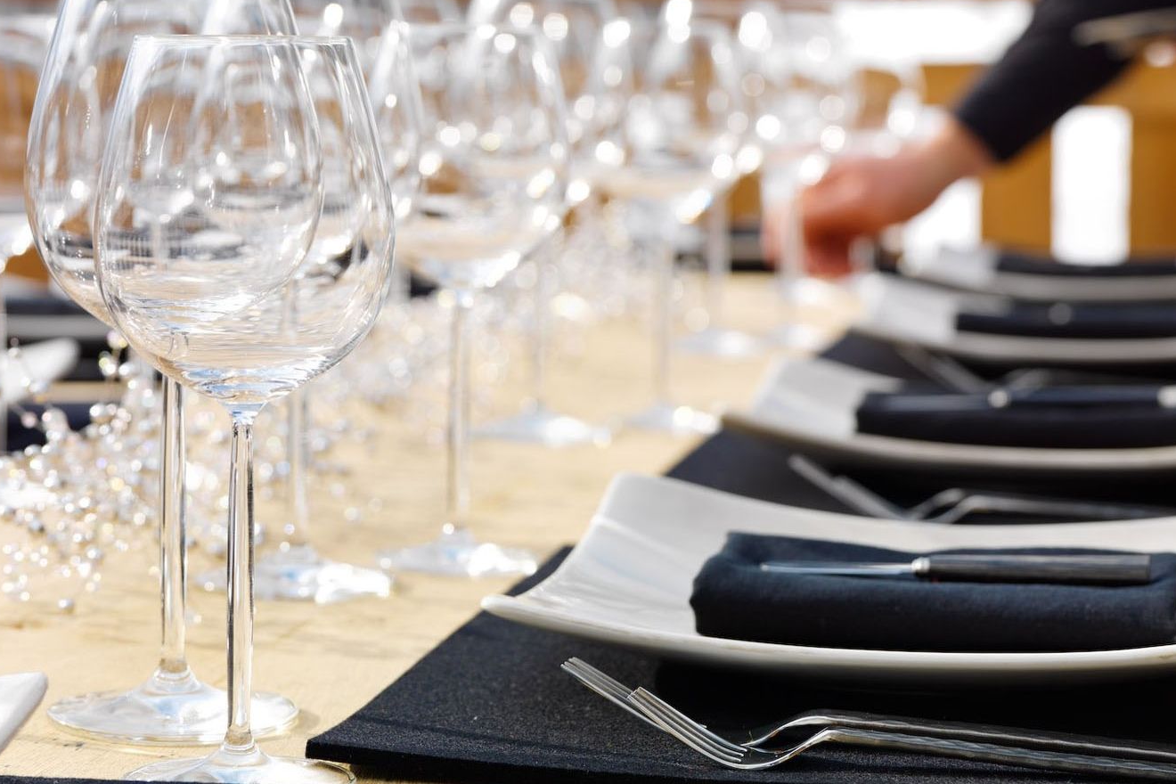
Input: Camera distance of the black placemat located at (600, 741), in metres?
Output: Approximately 0.903 m.
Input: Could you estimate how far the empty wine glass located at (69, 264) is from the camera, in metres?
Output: Approximately 0.923 m.
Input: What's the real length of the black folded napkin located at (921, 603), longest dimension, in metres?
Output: Approximately 0.158 m.
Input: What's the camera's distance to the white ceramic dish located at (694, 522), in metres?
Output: Approximately 1.114 m.
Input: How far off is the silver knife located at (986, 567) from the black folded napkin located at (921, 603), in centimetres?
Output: Approximately 5.4 cm.
